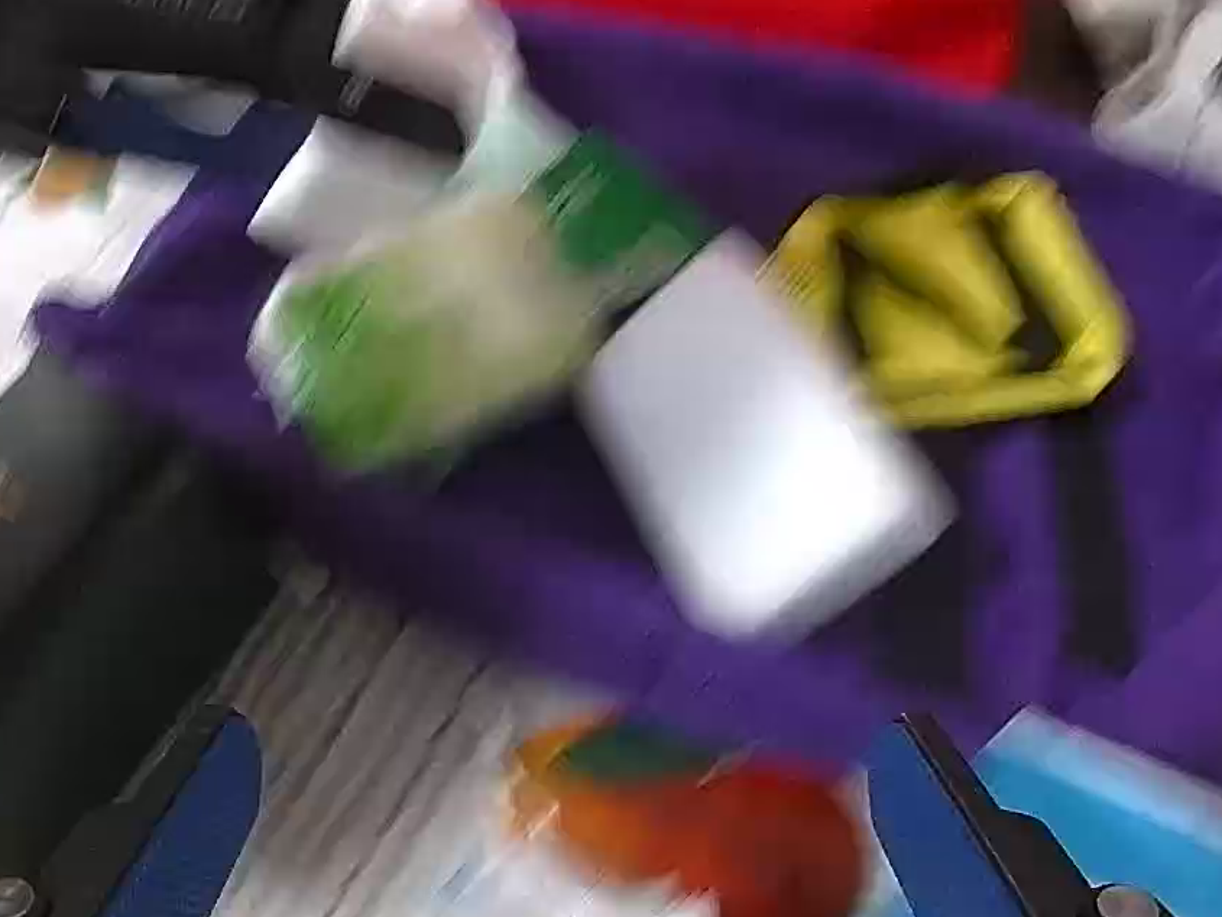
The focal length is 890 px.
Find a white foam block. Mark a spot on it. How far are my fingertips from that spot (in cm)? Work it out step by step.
Where the fingertips would meet: at (573, 726), depth ≈ 12.9 cm
White foam block: at (775, 499), depth ≈ 16.9 cm
Forward = object depth − fingertip depth = 16.9 − 12.9 = 4.0 cm
Right of the fingertips ≈ 4.0 cm
Down from the fingertips ≈ -3.3 cm
Straight-line distance = √(forward² + right² + down²) = √(4.0² + 4.0² + (-3.3)²) = 6.5 cm
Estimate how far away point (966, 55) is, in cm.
26.2
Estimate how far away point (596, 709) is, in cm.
19.5
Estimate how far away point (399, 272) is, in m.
0.220
